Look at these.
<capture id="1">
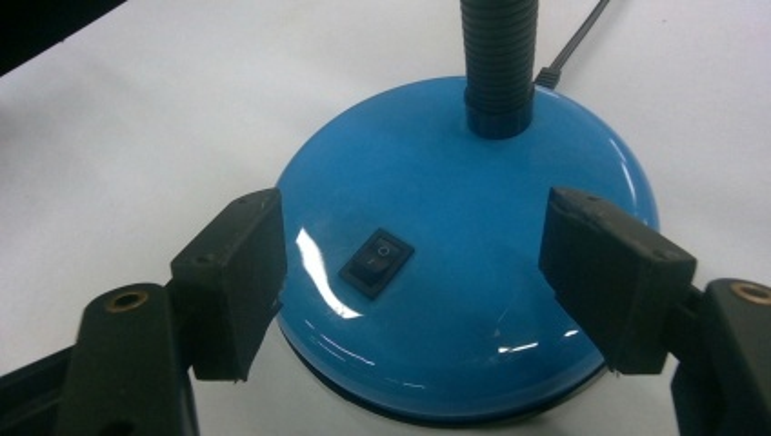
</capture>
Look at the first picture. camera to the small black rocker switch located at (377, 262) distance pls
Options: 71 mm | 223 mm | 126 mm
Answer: 126 mm
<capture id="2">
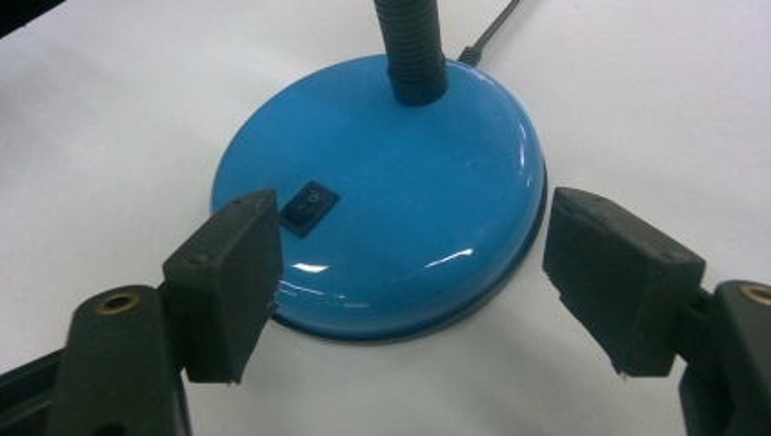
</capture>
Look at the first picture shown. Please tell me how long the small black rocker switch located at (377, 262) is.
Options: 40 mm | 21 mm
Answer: 21 mm
